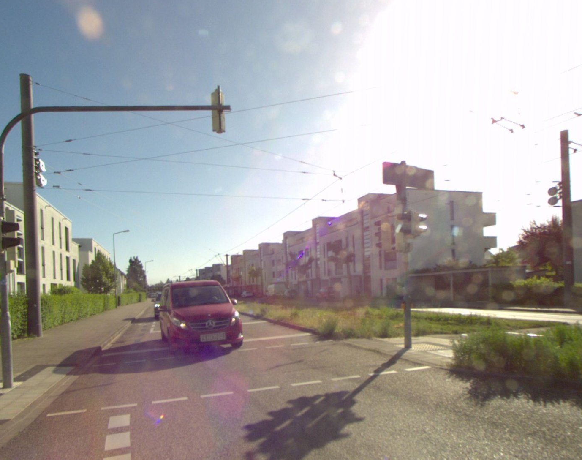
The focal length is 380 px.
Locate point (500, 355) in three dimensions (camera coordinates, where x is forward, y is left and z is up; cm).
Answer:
(587, -320, -193)

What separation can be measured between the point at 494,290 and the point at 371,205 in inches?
959

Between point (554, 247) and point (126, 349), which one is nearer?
point (126, 349)

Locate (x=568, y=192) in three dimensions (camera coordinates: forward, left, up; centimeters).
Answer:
(2301, -1538, 189)

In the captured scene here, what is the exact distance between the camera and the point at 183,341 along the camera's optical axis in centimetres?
889

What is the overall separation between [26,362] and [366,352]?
341 inches

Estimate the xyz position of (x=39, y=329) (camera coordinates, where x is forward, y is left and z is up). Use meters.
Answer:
(13.71, 9.60, -3.74)

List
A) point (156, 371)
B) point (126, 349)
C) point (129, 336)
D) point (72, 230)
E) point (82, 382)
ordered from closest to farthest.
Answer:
point (82, 382), point (156, 371), point (126, 349), point (129, 336), point (72, 230)

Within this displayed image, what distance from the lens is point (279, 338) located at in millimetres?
12416

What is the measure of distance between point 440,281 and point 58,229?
117 feet

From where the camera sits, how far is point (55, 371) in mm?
8166

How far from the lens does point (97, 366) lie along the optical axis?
9.08 metres

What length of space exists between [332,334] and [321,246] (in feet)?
174

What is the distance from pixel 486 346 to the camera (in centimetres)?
596

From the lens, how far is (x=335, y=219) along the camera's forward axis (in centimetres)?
6265

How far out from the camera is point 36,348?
11.5 m

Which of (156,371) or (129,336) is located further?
(129,336)

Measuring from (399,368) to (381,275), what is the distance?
40.7m

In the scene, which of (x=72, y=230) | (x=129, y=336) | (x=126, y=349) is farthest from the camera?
(x=72, y=230)

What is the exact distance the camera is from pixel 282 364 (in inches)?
324

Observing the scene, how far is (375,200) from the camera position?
50.4m

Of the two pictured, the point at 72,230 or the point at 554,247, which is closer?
the point at 554,247

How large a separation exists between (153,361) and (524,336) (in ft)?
36.6
